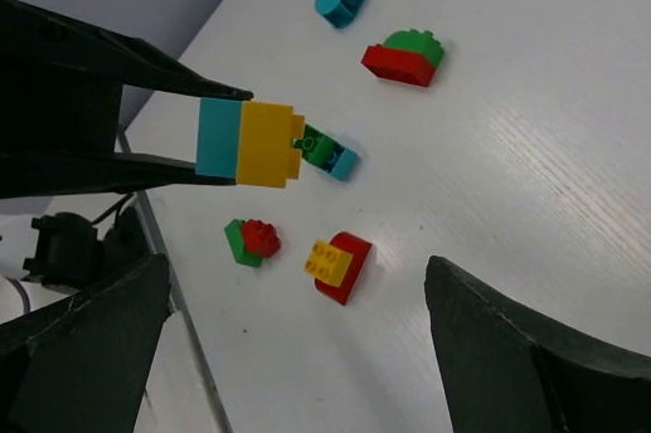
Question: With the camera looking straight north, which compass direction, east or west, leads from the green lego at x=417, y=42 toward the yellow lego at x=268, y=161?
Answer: West.

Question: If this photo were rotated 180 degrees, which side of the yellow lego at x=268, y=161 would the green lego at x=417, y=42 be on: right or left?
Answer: Left.

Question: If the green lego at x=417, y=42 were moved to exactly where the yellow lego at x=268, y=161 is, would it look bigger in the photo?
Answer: Yes.

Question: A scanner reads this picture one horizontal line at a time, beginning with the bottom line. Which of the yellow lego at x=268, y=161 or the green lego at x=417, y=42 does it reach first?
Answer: The yellow lego.

